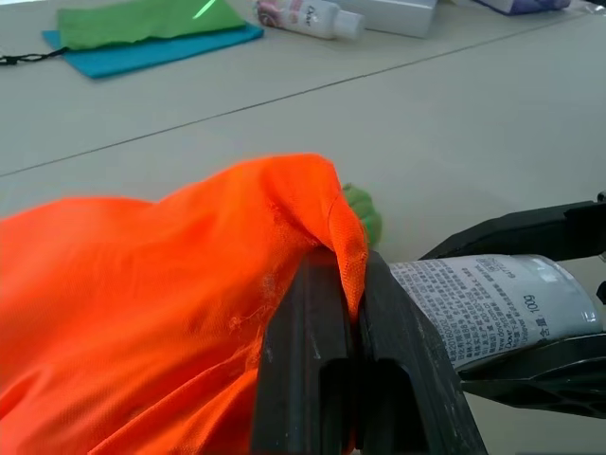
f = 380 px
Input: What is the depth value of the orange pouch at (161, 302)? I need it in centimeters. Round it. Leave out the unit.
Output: 10
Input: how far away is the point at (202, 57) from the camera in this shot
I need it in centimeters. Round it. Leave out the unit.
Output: 39
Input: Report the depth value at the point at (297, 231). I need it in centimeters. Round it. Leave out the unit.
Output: 10
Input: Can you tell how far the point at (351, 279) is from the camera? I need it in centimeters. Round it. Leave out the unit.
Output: 7
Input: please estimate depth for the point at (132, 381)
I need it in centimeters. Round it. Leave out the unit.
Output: 9
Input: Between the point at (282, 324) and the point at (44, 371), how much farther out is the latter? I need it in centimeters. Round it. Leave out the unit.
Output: 3
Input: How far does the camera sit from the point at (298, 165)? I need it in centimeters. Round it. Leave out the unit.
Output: 11
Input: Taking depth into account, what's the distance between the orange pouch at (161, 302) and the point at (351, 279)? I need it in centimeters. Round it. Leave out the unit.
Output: 6
